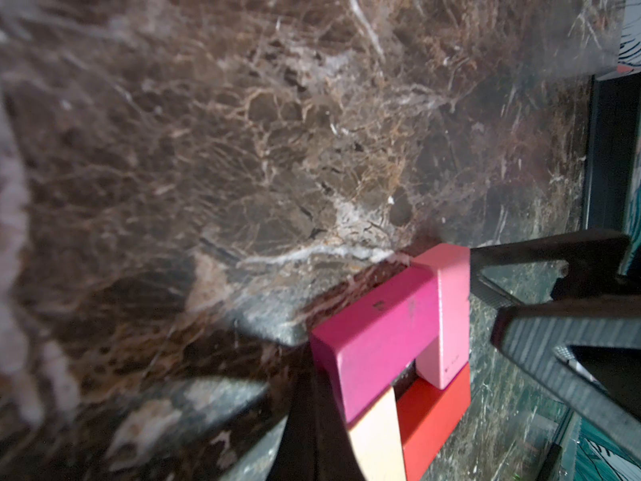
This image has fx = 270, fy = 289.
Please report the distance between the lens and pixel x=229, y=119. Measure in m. Approximately 0.070 m
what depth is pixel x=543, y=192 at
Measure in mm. Approximately 250 mm
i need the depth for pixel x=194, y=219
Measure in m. Approximately 0.068 m
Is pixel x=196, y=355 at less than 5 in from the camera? Yes
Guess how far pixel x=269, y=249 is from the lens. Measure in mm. Approximately 83 mm
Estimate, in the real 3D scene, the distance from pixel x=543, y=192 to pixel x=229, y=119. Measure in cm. Approximately 28.9 cm
